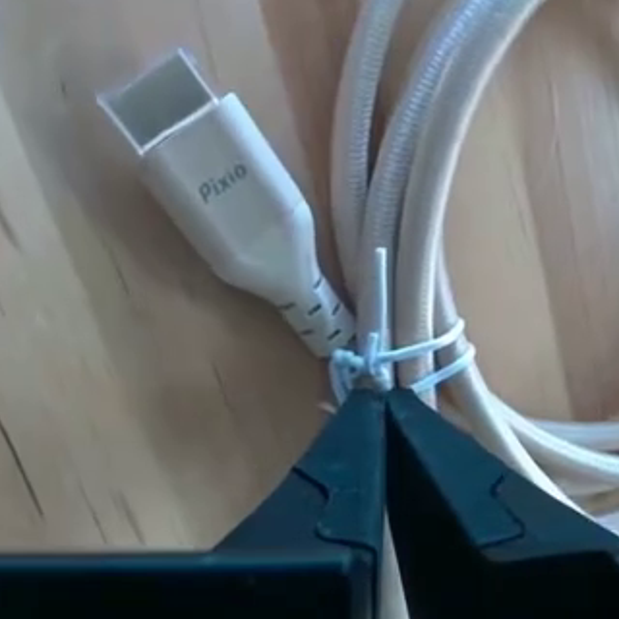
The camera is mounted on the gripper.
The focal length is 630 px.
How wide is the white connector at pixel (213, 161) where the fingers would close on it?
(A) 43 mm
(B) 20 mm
(B)

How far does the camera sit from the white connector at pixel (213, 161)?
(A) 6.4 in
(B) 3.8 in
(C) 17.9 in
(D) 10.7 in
(B)

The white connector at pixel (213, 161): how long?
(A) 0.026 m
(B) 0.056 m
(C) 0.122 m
(B)

